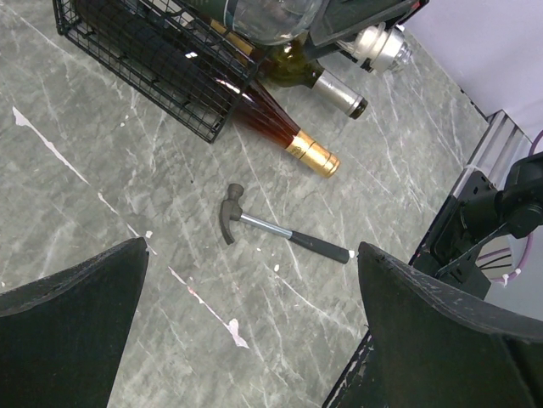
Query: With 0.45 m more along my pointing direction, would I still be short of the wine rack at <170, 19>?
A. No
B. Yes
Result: A. No
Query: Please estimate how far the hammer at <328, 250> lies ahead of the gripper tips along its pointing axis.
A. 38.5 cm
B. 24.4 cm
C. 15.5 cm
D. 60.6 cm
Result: C. 15.5 cm
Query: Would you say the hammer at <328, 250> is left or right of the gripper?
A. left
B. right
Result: B. right
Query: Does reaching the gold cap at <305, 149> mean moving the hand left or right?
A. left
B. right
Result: B. right
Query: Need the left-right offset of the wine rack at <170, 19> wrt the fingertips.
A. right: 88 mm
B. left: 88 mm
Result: B. left: 88 mm
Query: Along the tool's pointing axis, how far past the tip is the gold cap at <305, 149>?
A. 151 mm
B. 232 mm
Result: B. 232 mm
